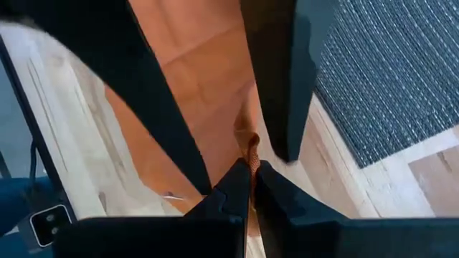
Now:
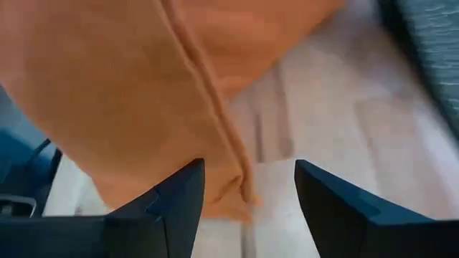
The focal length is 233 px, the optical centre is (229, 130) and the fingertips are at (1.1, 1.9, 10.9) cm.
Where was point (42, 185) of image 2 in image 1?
[56, 193]
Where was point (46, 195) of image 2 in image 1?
[65, 197]
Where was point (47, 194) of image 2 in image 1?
[65, 196]
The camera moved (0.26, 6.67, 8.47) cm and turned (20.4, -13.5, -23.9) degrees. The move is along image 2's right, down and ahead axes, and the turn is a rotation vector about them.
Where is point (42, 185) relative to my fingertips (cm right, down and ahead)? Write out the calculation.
Match in image 1: (56, 193)
Lens distortion: small
Without the rotation = (56, 193) rotated by (-20.4, 13.5, 23.9) degrees = (90, 208)
Parallax in x = 90 - 42 = 48 px
Pixels from centre = 90 - 229 = -139 px
Depth = (focal length * move right - pixels from centre * move ahead) / parallax = (233 * 0.26 - (-139) * 8.47) / 48 = (60.58 - (-1177.33)) / 48 = 1237.91 / 48 = 25.8 cm
Right of the camera: about -21.0 cm
Down from the camera: about 6.2 cm
From the fingertips = (right, down, depth) - fingertips = (-21.0, 6.2, 25.8) - (1.1, 1.9, 10.9) = (-22.1, 4.3, 14.9) cm
Would closing now pinch that exact spot? no
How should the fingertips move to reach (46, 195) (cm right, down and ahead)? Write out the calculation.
Match in image 1: (65, 197)
Lens distortion: small
Without the rotation = (65, 197) rotated by (-20.4, 13.5, 23.9) degrees = (94, 216)
Parallax in x = 94 - 46 = 48 px
Pixels from centre = 94 - 229 = -135 px
Depth = (focal length * move right - pixels from centre * move ahead) / parallax = (233 * 0.26 - (-135) * 8.47) / 48 = (60.58 - (-1143.45)) / 48 = 1204.03 / 48 = 25.1 cm
Right of the camera: about -20.0 cm
Down from the camera: about 7.1 cm
From the fingertips = (right, down, depth) - fingertips = (-20.0, 7.1, 25.1) - (1.1, 1.9, 10.9) = (-21.1, 5.2, 14.2) cm
Would closing now pinch that exact spot? no
